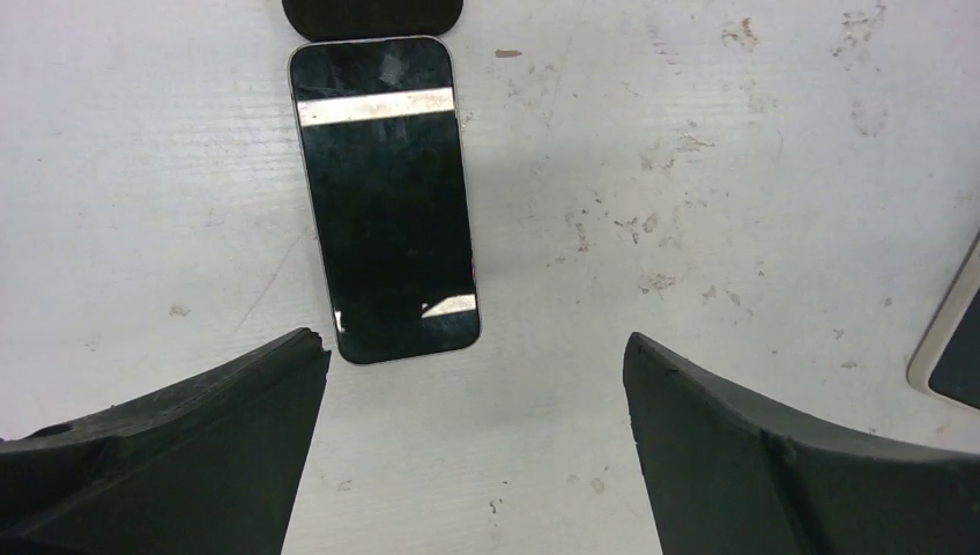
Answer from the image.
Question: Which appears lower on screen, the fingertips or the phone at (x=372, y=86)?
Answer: The fingertips

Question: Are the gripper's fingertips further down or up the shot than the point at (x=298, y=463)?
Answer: Up

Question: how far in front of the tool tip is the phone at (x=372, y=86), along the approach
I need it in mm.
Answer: About 123 mm

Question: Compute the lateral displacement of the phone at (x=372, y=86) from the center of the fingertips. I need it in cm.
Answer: 4.7 cm left

